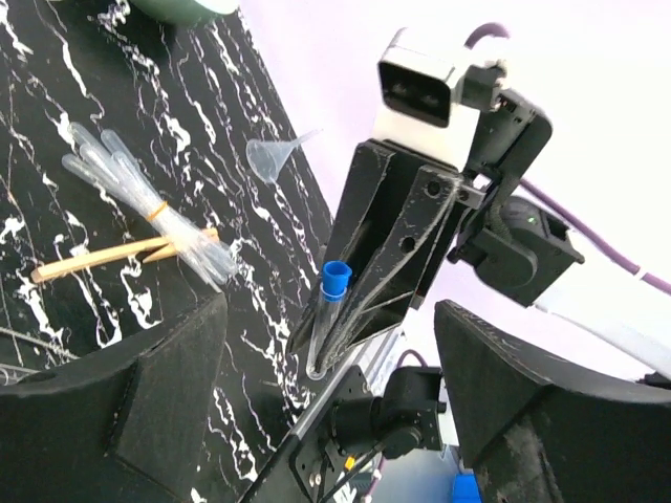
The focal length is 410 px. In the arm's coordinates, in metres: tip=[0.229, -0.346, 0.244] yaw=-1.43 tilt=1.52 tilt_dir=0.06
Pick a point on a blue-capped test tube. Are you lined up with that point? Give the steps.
Blue-capped test tube: pixel (337, 272)
Spot straight below the gripper: (26, 402)
Offset right in the picture ≈ 0.033 m
Offset up in the picture ≈ 0.040 m
Picture right, in the arm's axes = (cos(yaw), sin(yaw)) = (cos(-1.43), sin(-1.43)) = (0.140, -0.990)
Picture up, in the arm's axes = (-sin(yaw), cos(yaw)) = (0.990, 0.140)
Move = offset right * picture right + offset up * picture up = 0.033 * (0.140, -0.990) + 0.040 * (0.990, 0.140) = (0.044, -0.027) m
New position = tip + move = (0.229, -0.346) + (0.044, -0.027) = (0.273, -0.373) m
Distance to move = sqrt(0.044^2 + (-0.027)^2) = 0.052 m
Lined up (within 0.02 m)? 0.052 >= 0.02, so no
